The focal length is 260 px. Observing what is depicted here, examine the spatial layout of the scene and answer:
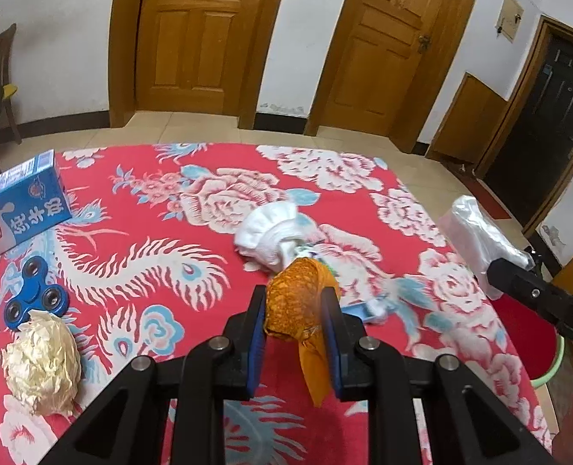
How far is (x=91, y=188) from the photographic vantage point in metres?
0.235

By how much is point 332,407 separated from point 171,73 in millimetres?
1931

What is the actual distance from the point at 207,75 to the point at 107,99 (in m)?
0.694

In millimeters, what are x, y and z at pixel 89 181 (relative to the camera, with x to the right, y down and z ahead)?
(-233, -57, 241)

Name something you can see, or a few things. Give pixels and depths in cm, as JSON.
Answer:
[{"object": "orange peel", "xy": [298, 306], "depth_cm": 10.9}]

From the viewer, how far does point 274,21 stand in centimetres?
112.3

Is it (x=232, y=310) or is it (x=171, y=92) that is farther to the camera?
(x=171, y=92)

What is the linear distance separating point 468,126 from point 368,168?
2256 mm

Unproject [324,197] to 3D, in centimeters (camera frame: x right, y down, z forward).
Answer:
(4.4, -4.0, 30.3)

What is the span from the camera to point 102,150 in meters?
0.285

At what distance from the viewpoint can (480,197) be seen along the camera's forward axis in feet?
5.989

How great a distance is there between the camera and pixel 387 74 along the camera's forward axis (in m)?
1.679

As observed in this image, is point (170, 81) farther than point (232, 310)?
Yes

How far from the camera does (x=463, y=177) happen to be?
78.93 inches

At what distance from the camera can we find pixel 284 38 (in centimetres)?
121.4

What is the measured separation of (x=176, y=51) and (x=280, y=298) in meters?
1.865

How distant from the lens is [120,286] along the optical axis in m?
0.172

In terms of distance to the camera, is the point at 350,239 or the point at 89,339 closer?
the point at 89,339
